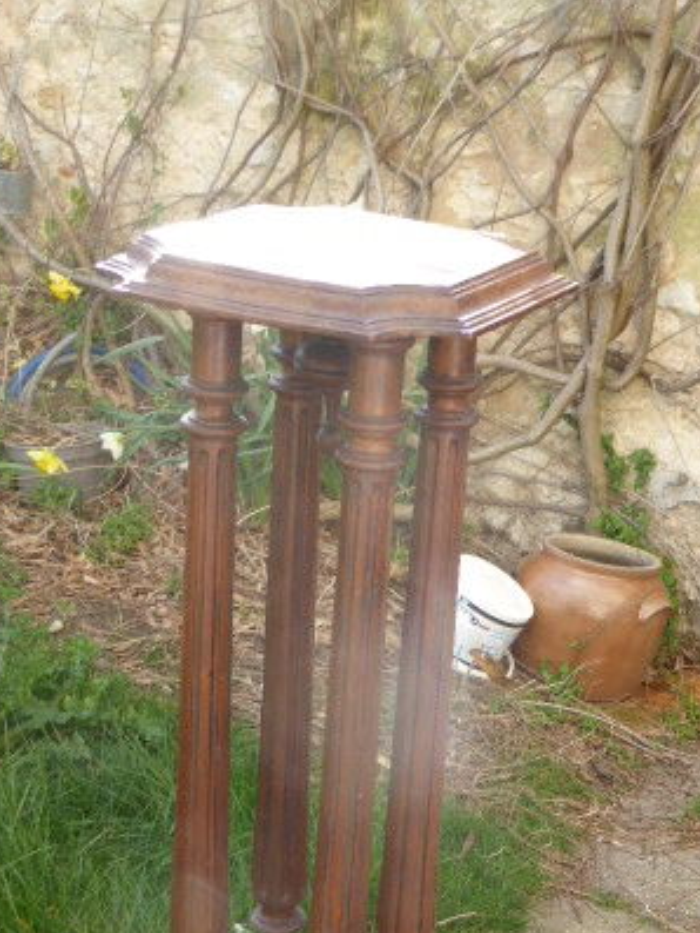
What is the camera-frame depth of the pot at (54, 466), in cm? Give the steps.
Edge pixels: (13, 479), (117, 463)
Real size across the line of sight ~ 24.1 cm
Size in the image = sqrt((117 - 13)**2 + (479 - 463)**2) = 105 px
Focal length ~ 1870 px
Distance = focal length * real size / size in the image = 1870 * 24.1 / 105 = 429.2 cm
